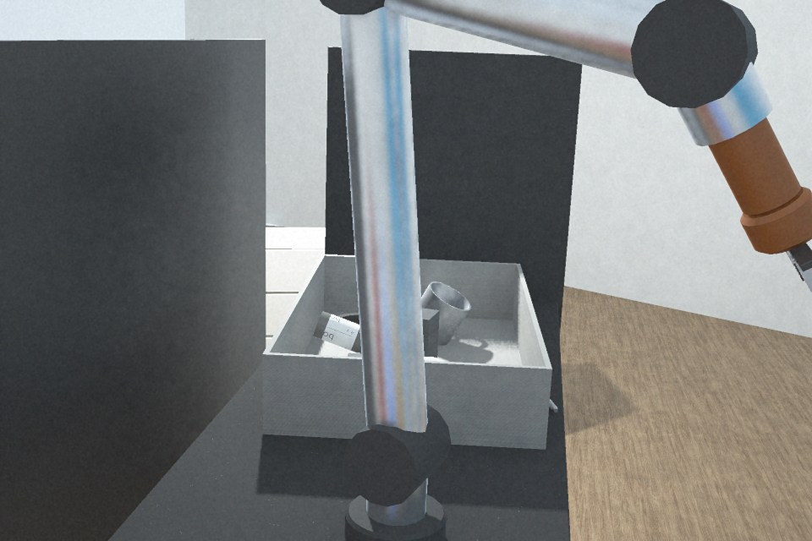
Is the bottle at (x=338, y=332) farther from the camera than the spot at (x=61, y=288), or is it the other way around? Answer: the bottle at (x=338, y=332)
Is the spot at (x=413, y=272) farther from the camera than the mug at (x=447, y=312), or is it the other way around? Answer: the mug at (x=447, y=312)
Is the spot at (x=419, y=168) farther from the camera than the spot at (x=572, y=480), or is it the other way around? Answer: the spot at (x=572, y=480)
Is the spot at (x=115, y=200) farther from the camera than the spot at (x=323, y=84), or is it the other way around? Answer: the spot at (x=323, y=84)
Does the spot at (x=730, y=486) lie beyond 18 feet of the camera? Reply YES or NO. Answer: NO
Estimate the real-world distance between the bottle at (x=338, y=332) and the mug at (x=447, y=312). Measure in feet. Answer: 0.9 feet
